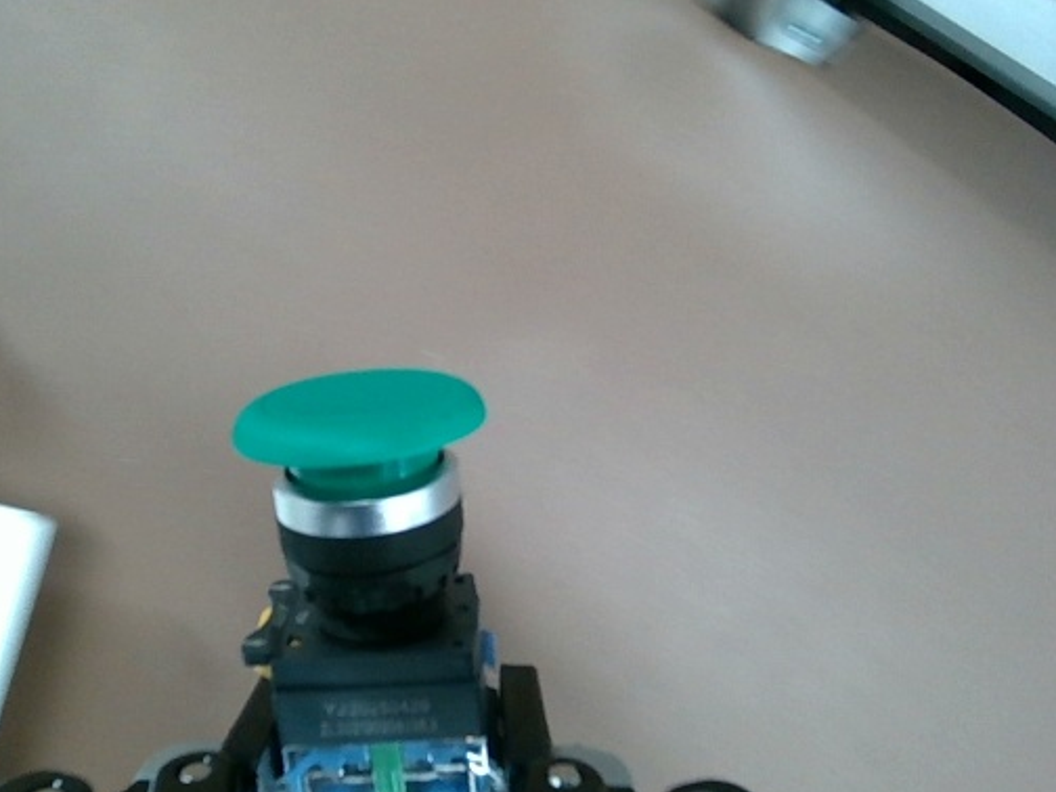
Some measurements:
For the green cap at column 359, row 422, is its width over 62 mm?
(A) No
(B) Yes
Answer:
A
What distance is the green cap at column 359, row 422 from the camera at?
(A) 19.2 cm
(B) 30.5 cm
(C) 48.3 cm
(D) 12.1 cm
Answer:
D
